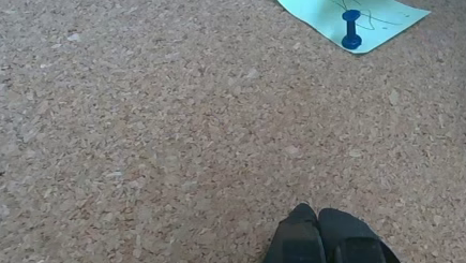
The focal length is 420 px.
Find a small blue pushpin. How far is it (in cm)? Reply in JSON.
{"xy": [352, 40], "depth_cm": 15.8}
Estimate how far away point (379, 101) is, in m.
0.14
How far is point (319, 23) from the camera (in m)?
0.17
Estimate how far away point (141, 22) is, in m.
0.15
